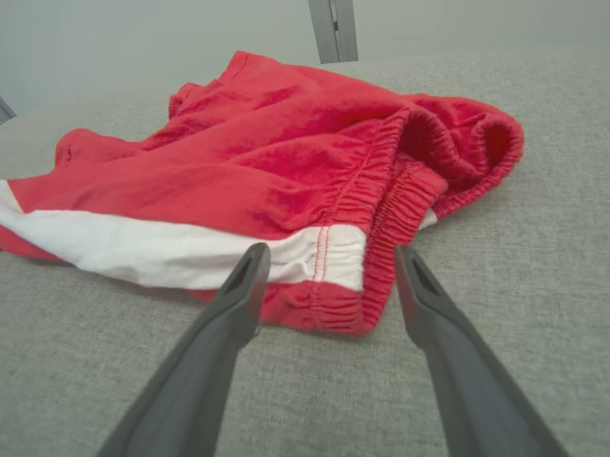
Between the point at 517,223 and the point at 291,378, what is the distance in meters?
0.115

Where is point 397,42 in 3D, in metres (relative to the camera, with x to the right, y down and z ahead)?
(0.167, -0.335, 0.552)

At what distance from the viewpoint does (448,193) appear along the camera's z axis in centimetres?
13.4

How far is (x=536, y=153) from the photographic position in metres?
0.157

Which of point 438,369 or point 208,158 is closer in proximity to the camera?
point 438,369

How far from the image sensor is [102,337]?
0.483 feet

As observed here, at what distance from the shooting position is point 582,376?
3.67 inches

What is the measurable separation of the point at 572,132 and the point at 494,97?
0.183 ft

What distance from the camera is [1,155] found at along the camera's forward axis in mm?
340

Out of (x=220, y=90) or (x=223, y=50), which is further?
(x=223, y=50)

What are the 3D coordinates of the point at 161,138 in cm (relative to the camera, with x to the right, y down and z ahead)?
(-9.2, -5.8, 20.5)

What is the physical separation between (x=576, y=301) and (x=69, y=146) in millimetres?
307

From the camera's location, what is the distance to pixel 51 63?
760 millimetres

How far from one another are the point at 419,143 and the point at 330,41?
55.2 cm

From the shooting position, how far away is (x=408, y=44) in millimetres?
548

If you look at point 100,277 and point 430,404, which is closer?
point 430,404

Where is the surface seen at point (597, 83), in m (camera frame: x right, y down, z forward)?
(0.195, -0.097, 0.193)

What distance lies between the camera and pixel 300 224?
4.76 inches

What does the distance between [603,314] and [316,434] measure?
0.108 m

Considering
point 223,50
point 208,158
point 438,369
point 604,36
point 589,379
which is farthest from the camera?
point 223,50

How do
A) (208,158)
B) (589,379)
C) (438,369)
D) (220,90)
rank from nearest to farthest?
(438,369)
(589,379)
(208,158)
(220,90)

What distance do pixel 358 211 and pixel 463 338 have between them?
0.059m

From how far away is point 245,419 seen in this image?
0.364 feet
